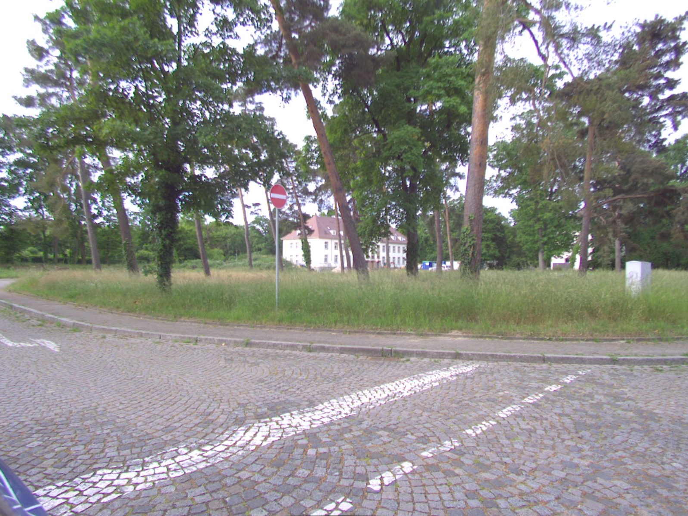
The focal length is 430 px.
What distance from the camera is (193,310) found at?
36.1 feet

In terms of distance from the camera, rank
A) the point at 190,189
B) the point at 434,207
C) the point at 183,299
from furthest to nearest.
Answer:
the point at 434,207
the point at 190,189
the point at 183,299

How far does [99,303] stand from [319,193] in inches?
1752

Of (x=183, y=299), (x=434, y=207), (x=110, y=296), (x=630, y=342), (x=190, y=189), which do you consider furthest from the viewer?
(x=434, y=207)

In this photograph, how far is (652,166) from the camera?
21.9 metres

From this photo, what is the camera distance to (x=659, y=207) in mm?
24698

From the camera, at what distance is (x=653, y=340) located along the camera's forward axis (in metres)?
8.71

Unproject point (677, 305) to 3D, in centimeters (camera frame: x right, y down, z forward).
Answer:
(748, 103, 975)

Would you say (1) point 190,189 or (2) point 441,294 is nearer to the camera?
(2) point 441,294

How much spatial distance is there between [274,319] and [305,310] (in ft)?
2.46

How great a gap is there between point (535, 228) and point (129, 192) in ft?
217

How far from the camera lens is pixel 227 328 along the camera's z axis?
9765 millimetres

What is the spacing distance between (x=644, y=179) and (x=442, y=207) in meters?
10.1

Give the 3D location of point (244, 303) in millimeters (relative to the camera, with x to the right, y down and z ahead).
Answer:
(-2580, 1143, 11021)

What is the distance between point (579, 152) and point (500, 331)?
26.8ft

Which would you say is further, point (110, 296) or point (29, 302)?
point (29, 302)

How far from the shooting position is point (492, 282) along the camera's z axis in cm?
1167

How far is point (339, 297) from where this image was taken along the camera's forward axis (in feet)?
32.6

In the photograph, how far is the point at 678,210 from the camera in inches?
856

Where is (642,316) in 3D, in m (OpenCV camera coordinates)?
(6.32, 1.21, 9.18)

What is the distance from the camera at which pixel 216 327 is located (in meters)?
9.82

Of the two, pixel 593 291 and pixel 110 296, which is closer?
pixel 593 291

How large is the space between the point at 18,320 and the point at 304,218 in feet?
165
